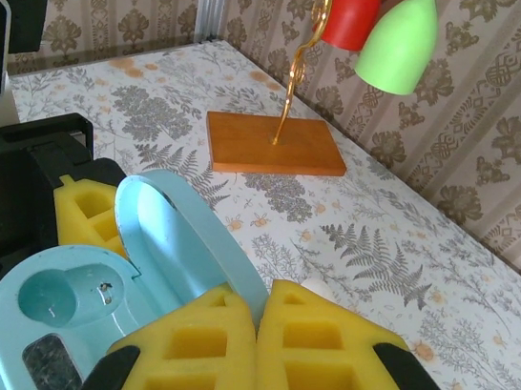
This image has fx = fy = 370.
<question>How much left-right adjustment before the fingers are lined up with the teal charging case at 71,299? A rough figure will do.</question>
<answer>left 5 centimeters</answer>
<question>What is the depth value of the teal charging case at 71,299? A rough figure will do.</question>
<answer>approximately 10 centimeters</answer>
